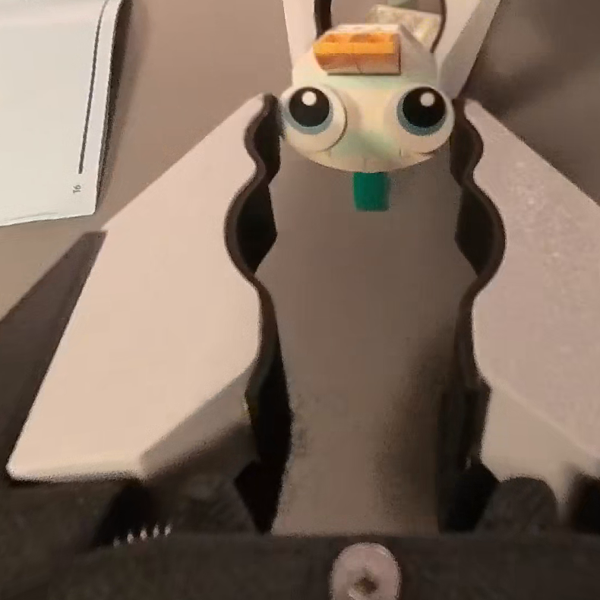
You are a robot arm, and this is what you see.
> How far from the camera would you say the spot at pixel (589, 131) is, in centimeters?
21
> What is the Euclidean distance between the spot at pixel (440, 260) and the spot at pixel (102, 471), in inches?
6
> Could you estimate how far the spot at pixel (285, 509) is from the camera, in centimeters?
17
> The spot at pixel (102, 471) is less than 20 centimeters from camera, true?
yes
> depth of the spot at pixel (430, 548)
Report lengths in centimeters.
6
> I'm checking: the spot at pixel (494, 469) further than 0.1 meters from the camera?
no
